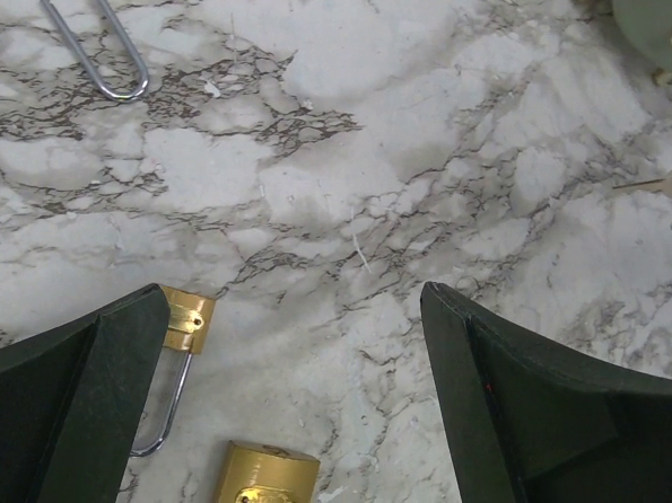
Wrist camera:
Scanning the gripper left-to-right across the camera view, does it line up with the small brass padlock at 189,319 after or before crossing where it is now? before
Coming at the small brass padlock at 189,319 from the side opposite the gripper: is that from the left or right in the image? left
